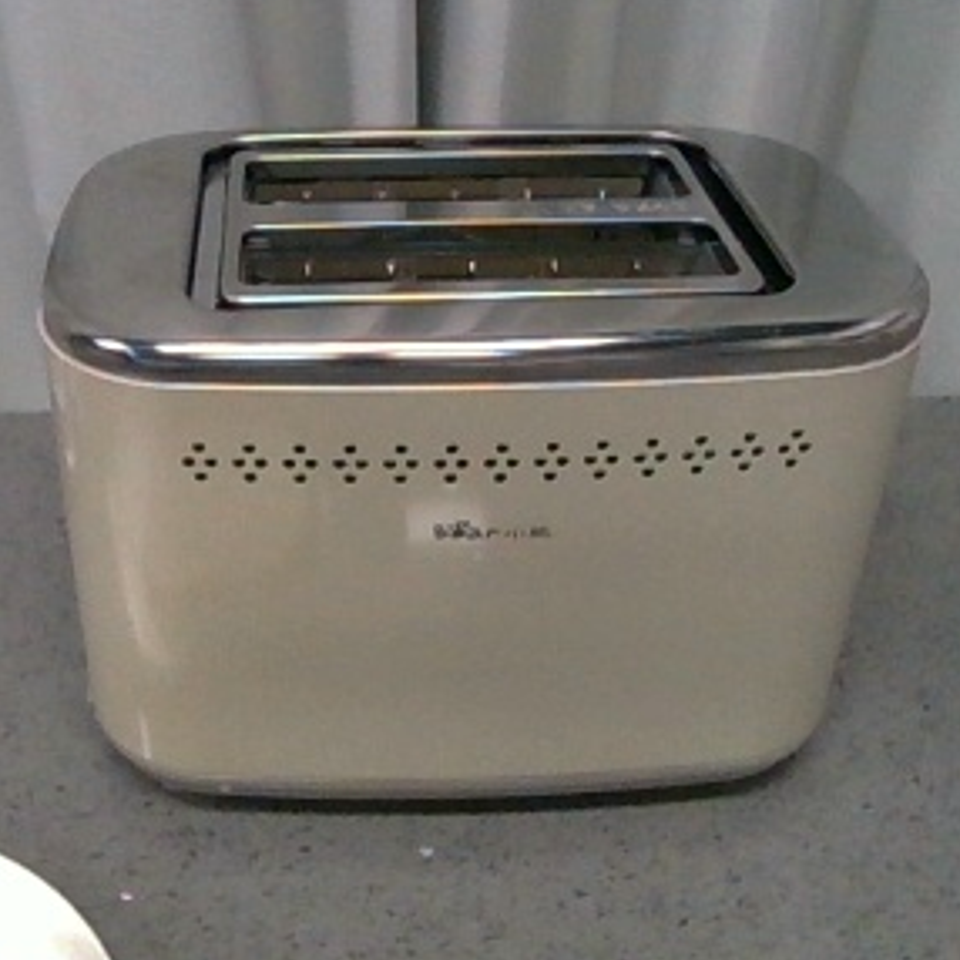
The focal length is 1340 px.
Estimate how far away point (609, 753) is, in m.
0.416
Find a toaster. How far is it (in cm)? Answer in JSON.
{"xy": [474, 441], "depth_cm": 35.0}
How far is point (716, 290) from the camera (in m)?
0.361
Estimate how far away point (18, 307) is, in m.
0.639
